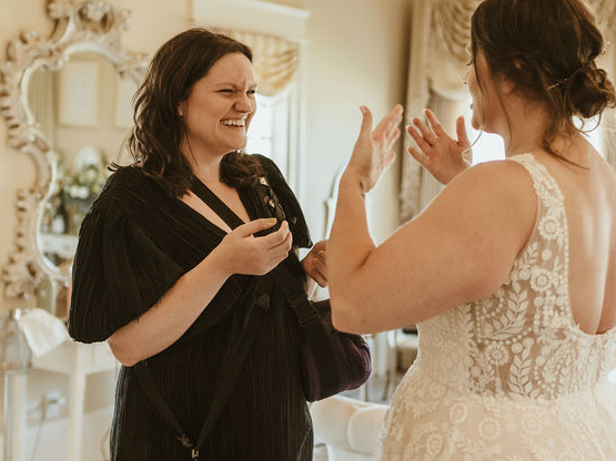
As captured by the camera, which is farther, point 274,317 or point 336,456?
point 336,456

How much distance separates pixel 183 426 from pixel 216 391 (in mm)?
99

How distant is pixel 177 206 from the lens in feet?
5.82

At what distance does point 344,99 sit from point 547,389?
4.79 m

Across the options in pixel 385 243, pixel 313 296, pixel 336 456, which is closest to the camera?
pixel 385 243

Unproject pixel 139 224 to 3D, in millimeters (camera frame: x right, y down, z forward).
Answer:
(-316, -13, 1734)

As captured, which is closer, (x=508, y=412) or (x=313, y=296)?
(x=508, y=412)

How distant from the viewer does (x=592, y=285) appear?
4.16 feet

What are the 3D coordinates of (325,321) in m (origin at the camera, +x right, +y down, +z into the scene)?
(0.04, 0.19, 1.86)

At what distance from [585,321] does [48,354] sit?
3.16 m

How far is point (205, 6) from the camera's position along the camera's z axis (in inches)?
190

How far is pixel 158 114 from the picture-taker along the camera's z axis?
1.85m

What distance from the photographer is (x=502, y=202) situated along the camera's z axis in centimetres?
117

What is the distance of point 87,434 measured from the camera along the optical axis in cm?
446

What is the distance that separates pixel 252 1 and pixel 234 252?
12.3ft

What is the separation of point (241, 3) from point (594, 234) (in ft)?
13.4

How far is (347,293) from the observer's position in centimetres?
121

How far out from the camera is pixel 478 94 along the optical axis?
4.29 feet

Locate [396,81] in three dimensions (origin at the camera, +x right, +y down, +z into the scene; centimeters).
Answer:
(65, -109, 649)

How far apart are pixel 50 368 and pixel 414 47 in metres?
3.56

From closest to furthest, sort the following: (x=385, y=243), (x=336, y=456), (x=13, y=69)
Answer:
(x=385, y=243), (x=336, y=456), (x=13, y=69)

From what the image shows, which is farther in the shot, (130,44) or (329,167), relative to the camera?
(329,167)

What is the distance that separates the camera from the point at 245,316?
5.85 ft
